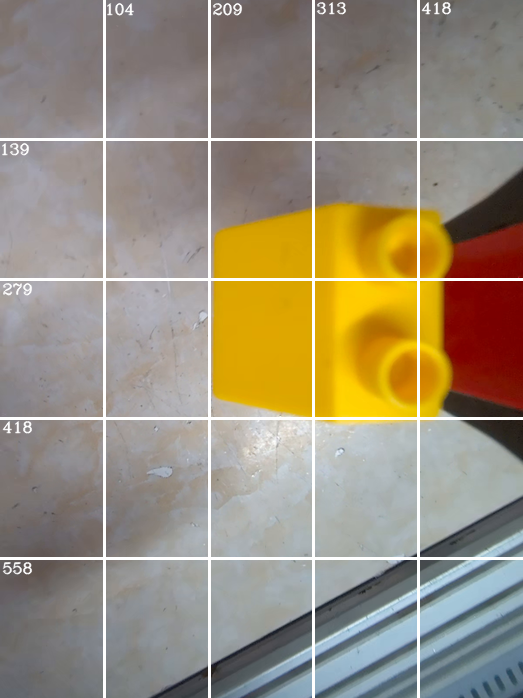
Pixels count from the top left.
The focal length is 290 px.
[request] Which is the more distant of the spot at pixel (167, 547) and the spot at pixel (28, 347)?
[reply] spot at pixel (167, 547)
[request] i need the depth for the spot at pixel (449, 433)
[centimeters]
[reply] 24.3
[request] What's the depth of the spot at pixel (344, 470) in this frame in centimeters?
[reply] 24.1
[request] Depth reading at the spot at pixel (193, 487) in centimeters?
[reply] 23.3
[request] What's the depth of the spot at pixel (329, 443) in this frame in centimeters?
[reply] 23.6
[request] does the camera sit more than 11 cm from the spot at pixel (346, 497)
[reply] yes
